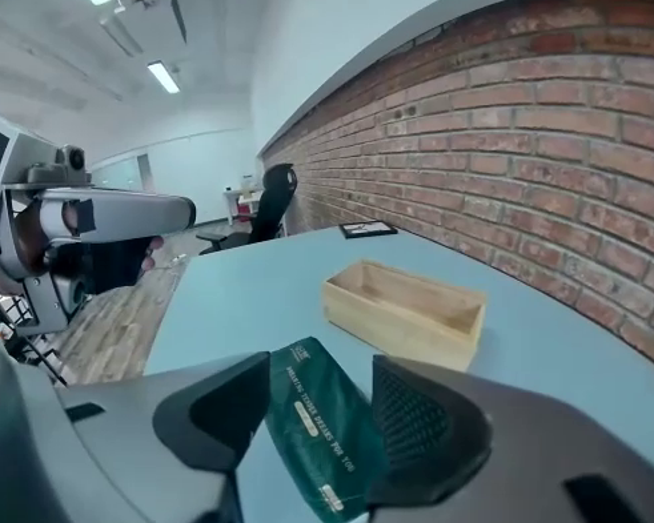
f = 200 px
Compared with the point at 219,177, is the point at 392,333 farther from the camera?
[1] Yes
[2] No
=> [2] No
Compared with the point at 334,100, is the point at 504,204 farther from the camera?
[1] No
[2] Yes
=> [1] No
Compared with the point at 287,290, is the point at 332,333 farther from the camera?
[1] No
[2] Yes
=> [1] No
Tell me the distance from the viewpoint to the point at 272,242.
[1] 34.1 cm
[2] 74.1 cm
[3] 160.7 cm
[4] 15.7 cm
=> [2] 74.1 cm
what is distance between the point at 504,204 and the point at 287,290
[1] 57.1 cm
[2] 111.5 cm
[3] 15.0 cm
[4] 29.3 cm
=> [1] 57.1 cm
